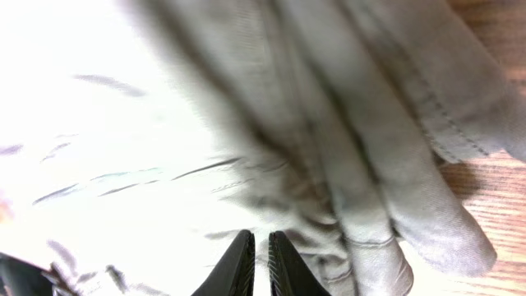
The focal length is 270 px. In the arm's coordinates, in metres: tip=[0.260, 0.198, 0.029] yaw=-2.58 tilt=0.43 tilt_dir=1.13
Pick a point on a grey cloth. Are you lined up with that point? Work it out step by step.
Grey cloth: pixel (256, 115)
Where the gripper would land: (287, 181)
Offset right in the image ≈ -0.016 m
Offset up in the image ≈ 0.029 m
Image right, in the arm's axes = (cos(yaw), sin(yaw)) = (cos(-2.58), sin(-2.58)) = (-0.846, -0.533)
Image up, in the arm's axes = (-sin(yaw), cos(yaw)) = (0.533, -0.846)
Move = offset right · image right + offset up · image up = -0.016 · (-0.846, -0.533) + 0.029 · (0.533, -0.846) = (0.029, -0.016) m
Target = tip + move = (0.260, 0.198) + (0.029, -0.016) = (0.289, 0.182) m
Distance to move = √(0.029² + (-0.016)²) = 0.033 m
Lined up (within 0.02 m)? 0.033 ≥ 0.02, so no
